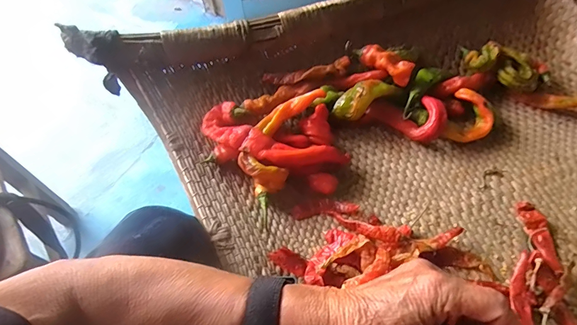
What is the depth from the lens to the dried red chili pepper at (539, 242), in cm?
39.6
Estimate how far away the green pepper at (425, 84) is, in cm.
48.3
